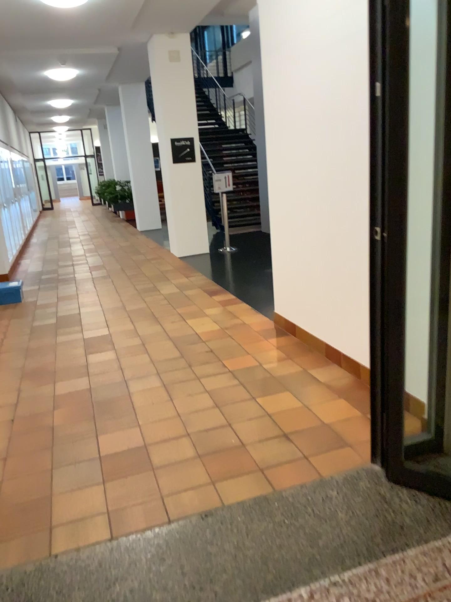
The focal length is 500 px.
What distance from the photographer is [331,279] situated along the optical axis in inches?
141

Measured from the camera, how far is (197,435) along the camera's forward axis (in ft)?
9.45

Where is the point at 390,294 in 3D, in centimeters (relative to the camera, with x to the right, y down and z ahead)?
(71, 0, 215)

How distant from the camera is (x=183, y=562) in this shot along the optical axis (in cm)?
196

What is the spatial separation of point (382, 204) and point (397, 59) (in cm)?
55

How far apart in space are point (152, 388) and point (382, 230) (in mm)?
2131

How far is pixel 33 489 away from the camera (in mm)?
2502

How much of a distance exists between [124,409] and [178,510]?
1145mm

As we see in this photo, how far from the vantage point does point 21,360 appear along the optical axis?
4.39 metres

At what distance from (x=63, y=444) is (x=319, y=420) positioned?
150 centimetres

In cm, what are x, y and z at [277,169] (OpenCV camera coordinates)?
(44, -104, 416)

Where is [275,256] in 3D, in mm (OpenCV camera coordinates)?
(450, -340, 4445)

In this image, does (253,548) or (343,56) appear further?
(343,56)

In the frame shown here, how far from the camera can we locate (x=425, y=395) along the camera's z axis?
2.82 m

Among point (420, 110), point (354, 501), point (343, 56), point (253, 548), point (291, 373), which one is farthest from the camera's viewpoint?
point (291, 373)

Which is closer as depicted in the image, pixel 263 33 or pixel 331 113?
pixel 331 113

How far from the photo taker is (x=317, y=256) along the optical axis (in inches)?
148

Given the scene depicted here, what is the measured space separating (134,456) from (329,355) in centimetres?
178

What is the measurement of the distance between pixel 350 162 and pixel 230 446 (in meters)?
1.87

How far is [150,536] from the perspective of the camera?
6.93 ft

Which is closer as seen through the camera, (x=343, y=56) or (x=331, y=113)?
(x=343, y=56)

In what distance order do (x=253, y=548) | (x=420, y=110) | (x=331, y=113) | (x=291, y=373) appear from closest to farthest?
(x=253, y=548) < (x=420, y=110) < (x=331, y=113) < (x=291, y=373)

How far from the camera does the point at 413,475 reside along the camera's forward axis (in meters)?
2.26
